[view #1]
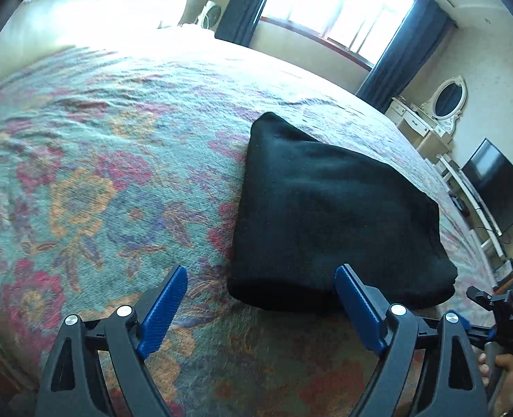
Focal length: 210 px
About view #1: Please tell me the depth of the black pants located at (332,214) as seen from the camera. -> The camera is 0.191 m from the black pants located at (332,214).
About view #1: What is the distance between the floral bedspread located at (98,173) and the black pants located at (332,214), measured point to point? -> Approximately 0.244 m.
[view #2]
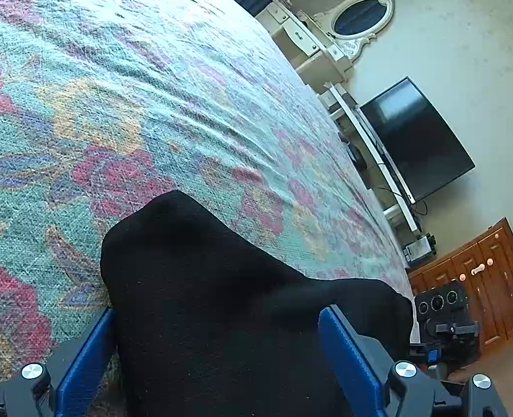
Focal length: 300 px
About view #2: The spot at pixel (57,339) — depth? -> The depth is 0.084 m.
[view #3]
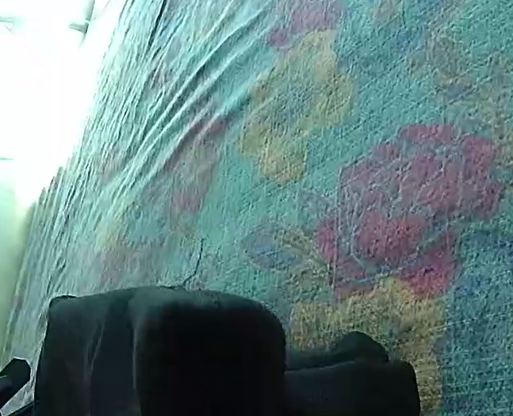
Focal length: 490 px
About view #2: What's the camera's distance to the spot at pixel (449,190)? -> Depth: 1.778 m.
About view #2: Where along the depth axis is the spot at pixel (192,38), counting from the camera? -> That's 0.419 m.
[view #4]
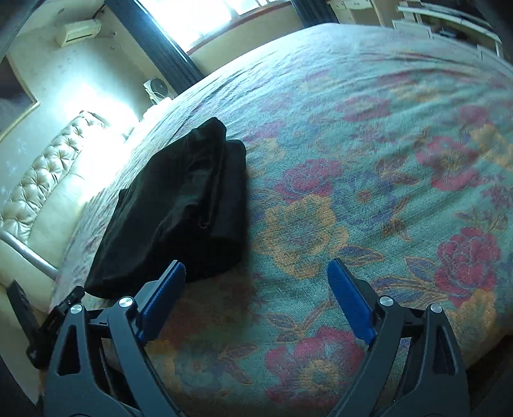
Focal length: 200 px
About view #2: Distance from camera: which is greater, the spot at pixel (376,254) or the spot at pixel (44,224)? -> The spot at pixel (376,254), I'd say.
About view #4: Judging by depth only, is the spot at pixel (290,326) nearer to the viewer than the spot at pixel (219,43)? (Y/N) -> Y
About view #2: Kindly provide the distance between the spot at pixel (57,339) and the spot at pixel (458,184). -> 2.259 m
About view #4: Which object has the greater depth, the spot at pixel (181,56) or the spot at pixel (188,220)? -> Farther: the spot at pixel (181,56)
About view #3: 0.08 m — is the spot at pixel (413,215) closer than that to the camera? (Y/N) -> N
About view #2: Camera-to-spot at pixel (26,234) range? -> About 0.094 m from the camera.
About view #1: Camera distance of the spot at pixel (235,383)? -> 0.106 m or so.
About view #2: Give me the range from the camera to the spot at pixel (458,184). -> It's roughly 1.746 m from the lens.
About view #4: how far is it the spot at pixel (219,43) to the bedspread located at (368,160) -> Just about 3.315 m.
